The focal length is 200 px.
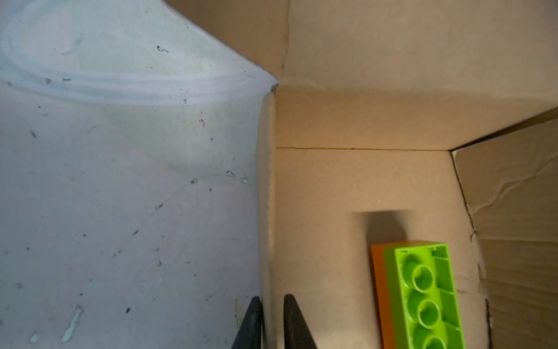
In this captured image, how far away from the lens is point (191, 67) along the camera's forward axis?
0.413 ft

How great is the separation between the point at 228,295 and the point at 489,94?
153 millimetres

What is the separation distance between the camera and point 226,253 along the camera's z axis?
114 millimetres

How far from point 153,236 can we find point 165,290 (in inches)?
1.12

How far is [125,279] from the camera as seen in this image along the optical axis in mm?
106

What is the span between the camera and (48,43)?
11.6cm

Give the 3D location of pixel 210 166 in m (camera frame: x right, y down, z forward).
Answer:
(-0.037, -0.014, 0.120)

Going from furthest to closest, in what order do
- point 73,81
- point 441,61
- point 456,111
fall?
1. point 73,81
2. point 456,111
3. point 441,61

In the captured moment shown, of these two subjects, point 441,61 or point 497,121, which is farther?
point 497,121

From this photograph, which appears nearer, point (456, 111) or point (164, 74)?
point (456, 111)

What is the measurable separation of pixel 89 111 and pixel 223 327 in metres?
0.139

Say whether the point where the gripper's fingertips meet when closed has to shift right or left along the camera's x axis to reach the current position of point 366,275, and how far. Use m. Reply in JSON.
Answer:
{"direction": "right", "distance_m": 0.058}

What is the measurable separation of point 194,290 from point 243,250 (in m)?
0.033

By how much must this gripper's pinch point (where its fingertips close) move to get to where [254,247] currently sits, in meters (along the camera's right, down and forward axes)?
(-0.009, -0.019, 0.022)

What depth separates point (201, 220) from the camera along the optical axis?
0.115 meters

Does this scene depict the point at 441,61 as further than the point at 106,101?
No

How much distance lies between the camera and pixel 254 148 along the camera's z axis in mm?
124

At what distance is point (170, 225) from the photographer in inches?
4.43

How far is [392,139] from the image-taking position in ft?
0.395

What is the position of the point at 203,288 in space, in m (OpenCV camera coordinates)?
(-0.038, 0.051, 0.110)

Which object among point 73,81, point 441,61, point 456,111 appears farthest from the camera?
point 73,81

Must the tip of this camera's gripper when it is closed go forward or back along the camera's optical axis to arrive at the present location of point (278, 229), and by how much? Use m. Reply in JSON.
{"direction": "forward", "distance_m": 0.023}

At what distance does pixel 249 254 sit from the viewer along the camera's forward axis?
115 millimetres

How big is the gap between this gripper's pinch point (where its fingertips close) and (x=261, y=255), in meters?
0.024

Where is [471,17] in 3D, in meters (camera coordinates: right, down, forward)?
(0.061, -0.050, 0.061)

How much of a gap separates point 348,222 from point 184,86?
13.0cm

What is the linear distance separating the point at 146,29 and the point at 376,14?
13.7 centimetres
